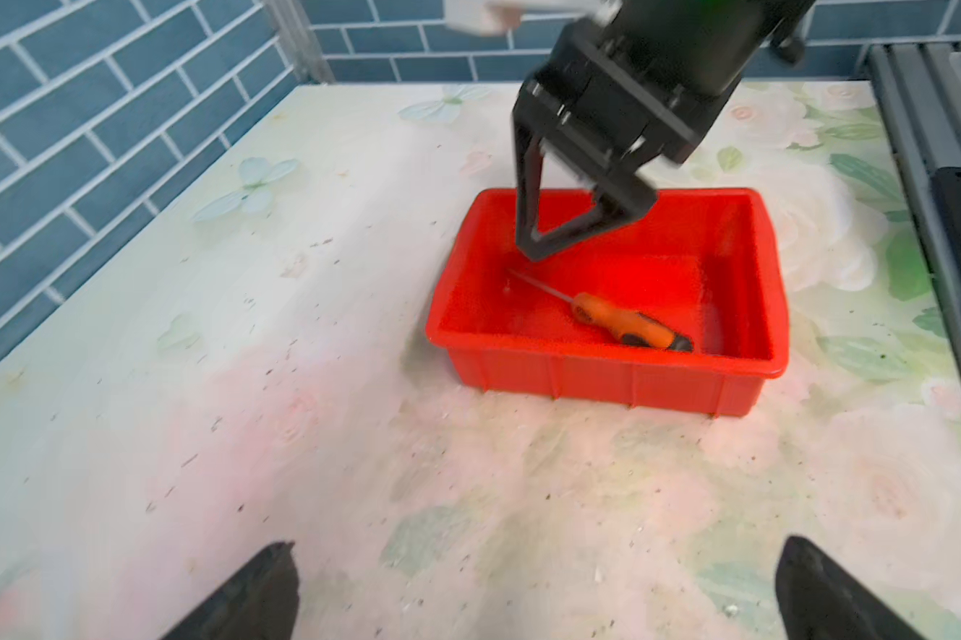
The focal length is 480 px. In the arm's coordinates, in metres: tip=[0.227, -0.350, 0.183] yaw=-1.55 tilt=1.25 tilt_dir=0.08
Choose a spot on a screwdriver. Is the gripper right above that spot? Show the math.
Screwdriver: at (634, 327)
Spot straight below the gripper: below the picture
Gap right in the picture: about 0.043 m
Gap up in the picture: about 0.158 m
Picture right, in the arm's axes = (cos(yaw), sin(yaw)) = (cos(-1.55), sin(-1.55)) = (0.021, -1.000)
Picture up, in the arm's axes = (-sin(yaw), cos(yaw)) = (1.000, 0.021)
Move = gap right * picture right + gap up * picture up = 0.043 * (0.021, -1.000) + 0.158 * (1.000, 0.021) = (0.159, -0.040) m
Goal = tip + move = (0.227, -0.350) + (0.159, -0.040) = (0.386, -0.390) m
Distance to move = sqrt(0.159^2 + (-0.040)^2) = 0.164 m
Lined up (within 0.02 m)? 0.164 >= 0.02, so no
